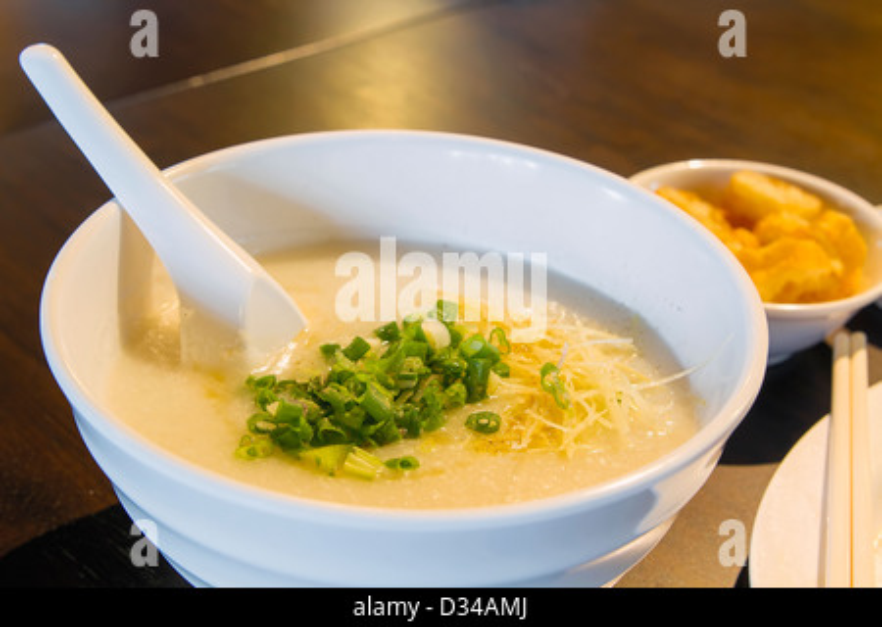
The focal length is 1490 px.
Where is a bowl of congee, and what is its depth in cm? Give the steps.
Position in the image: (412, 367)
Edges: (53, 373), (765, 361)
Size in pixels = sqrt((765 - 53)^2 + (373 - 361)^2) = 712 px
Actual size ≈ 17.4 cm
Depth = focal length * actual size / size in pixels = 1490 * 17.4 / 712 = 36.4 cm
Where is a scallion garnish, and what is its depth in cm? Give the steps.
Position in the image: (377, 394)
Edges: (238, 449), (506, 341)
Size in pixels = sqrt((506 - 238)^2 + (449 - 341)^2) = 289 px
Actual size ≈ 6.9 cm
Depth = focal length * actual size / size in pixels = 1490 * 6.9 / 289 = 35.6 cm
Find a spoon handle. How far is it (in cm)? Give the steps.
Position in the image: (161, 208)
Edges: (24, 51), (283, 334)
Size in pixels = sqrt((283 - 24)^2 + (334 - 51)^2) = 384 px
Actual size ≈ 9.8 cm
Depth = focal length * actual size / size in pixels = 1490 * 9.8 / 384 = 38.0 cm
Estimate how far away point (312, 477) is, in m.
0.331
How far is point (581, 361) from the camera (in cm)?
37.7
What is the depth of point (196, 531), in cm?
29.6
